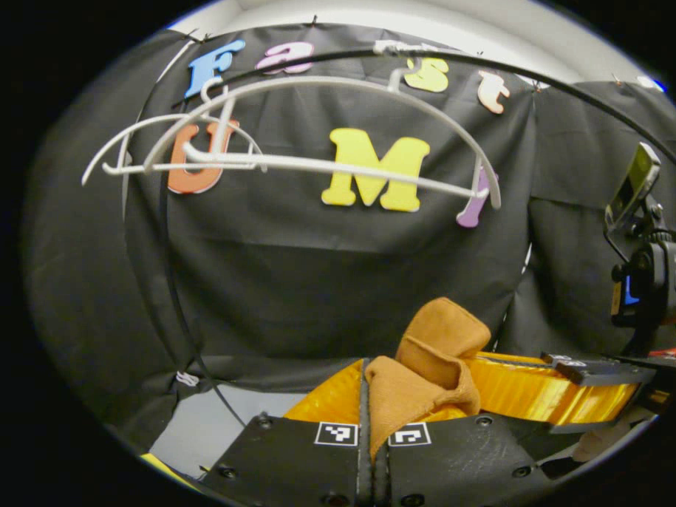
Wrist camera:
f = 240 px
the point at <215, 115>–the point at <255, 324> distance (centimeters):
87.5
the point at <197, 179>–the point at <486, 214> distance (centimeters):
103.3
the point at <386, 222>–the point at <377, 252> distance (centimeters):
11.6
